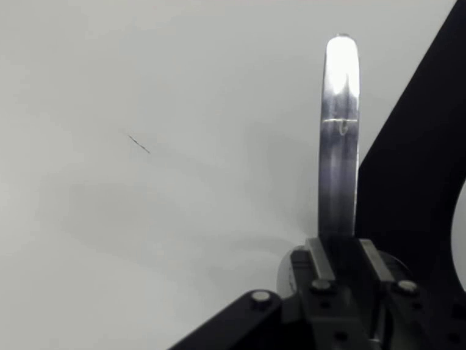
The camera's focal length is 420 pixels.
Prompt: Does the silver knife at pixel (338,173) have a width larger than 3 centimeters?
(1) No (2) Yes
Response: 1

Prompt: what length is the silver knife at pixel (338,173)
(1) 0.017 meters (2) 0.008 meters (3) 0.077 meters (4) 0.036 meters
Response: 3

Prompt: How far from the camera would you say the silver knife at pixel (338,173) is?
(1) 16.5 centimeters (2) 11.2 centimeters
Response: 1

